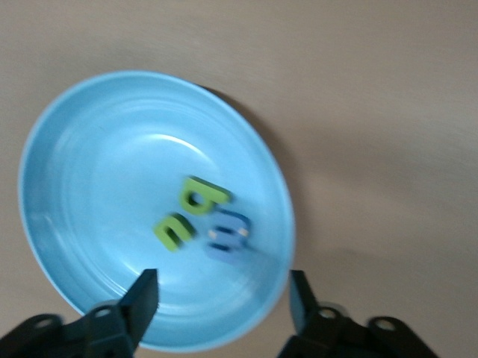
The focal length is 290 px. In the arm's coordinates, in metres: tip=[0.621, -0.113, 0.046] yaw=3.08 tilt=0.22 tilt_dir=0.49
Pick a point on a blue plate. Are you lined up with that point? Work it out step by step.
Blue plate: pixel (97, 163)
Going straight down, the gripper lands at: (237, 259)
Error right in the picture ≈ -0.104 m
Error up in the picture ≈ 0.066 m
Picture right, in the arm's axes = (cos(yaw), sin(yaw)) = (cos(3.08), sin(3.08)) = (-0.998, 0.062)
Picture up, in the arm's axes = (-sin(yaw), cos(yaw)) = (-0.062, -0.998)
Move = error right × picture right + error up × picture up = -0.104 × (-0.998, 0.062) + 0.066 × (-0.062, -0.998) = (0.100, -0.072) m
Goal = tip + move = (0.621, -0.113) + (0.100, -0.072) = (0.721, -0.185) m
Length of the move = √(0.100² + (-0.072)²) = 0.123 m
Lined up (within 0.02 m)? 0.123 ≥ 0.02, so no
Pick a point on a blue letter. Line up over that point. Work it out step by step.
Blue letter: pixel (228, 236)
Going straight down, the gripper lands at: (237, 259)
Error right in the picture ≈ -0.006 m
Error up in the picture ≈ 0.017 m
Picture right, in the arm's axes = (cos(yaw), sin(yaw)) = (cos(3.08), sin(3.08)) = (-0.998, 0.062)
Picture up, in the arm's axes = (-sin(yaw), cos(yaw)) = (-0.062, -0.998)
Move = error right × picture right + error up × picture up = -0.006 × (-0.998, 0.062) + 0.017 × (-0.062, -0.998) = (0.005, -0.017) m
Goal = tip + move = (0.621, -0.113) + (0.005, -0.017) = (0.626, -0.130) m
Length of the move = √(0.005² + (-0.017)²) = 0.018 m
Lined up already (within 0.02 m)? 0.018 < 0.02, so yes
